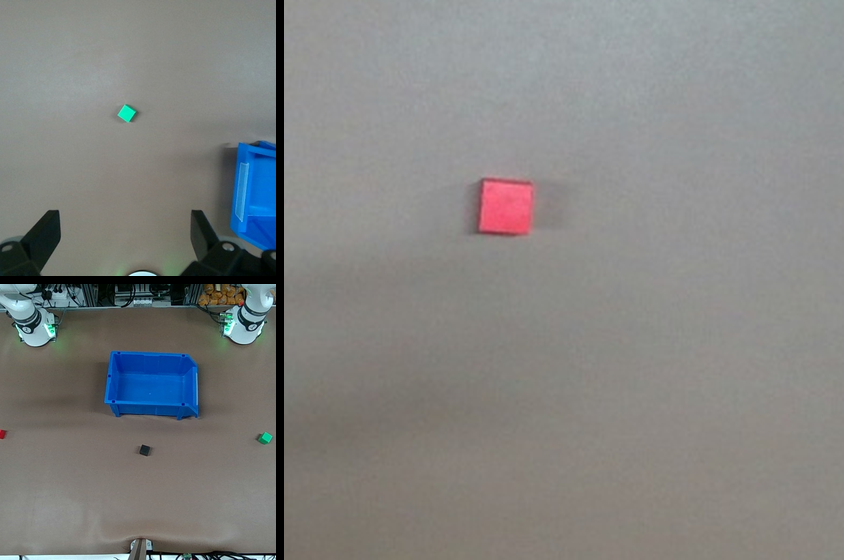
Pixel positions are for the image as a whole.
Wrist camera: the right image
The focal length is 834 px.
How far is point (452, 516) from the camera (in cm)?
67.3
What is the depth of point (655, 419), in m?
0.652
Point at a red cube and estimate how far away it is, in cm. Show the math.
Pixel: (503, 207)
Endpoints: (477, 207), (534, 207)
Apparent size = 534 - 477 = 57 px
Real size ≈ 3.9 cm
Distance = focal length · real size / apparent size = 834 · 3.9 / 57 = 57.1 cm
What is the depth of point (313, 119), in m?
0.592
